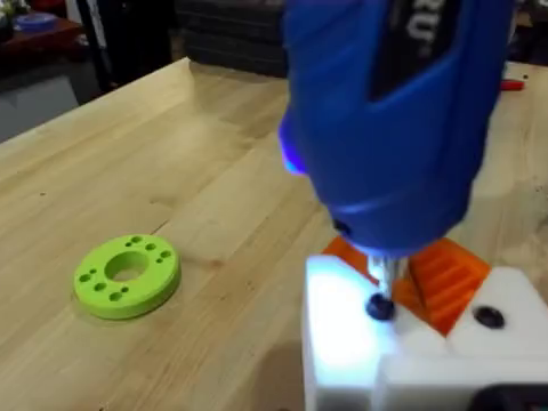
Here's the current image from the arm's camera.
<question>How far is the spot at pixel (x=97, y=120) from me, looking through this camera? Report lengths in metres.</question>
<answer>It's about 0.649 m away.</answer>
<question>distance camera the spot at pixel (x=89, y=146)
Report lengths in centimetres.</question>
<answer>Maybe 58.5 cm.</answer>
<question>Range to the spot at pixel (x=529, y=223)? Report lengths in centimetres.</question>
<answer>43.9 cm or so.</answer>
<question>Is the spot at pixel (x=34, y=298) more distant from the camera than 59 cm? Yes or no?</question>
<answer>No</answer>
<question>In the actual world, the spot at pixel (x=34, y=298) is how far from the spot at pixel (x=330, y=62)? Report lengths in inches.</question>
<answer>approx 14.7 in</answer>
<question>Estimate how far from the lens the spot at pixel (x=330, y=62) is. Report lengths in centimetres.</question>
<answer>Its depth is about 9.9 cm.</answer>
